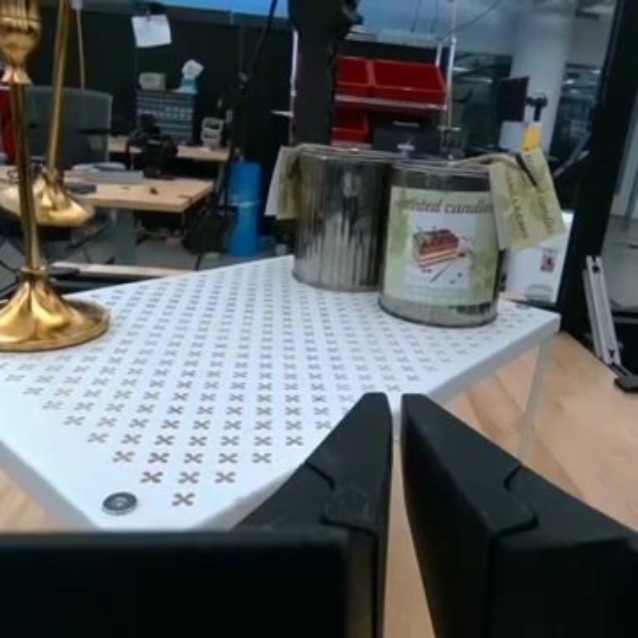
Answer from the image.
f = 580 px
Question: Would the hand remain short of the brass holder at pixel (x=39, y=321) following a 30 centimeters forward move along its axis? Answer in JSON.
Answer: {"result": false}

Question: Which side would I find the brass holder at pixel (x=39, y=321) on relative to my fingers, left or right? Answer in JSON.
Answer: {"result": "left"}

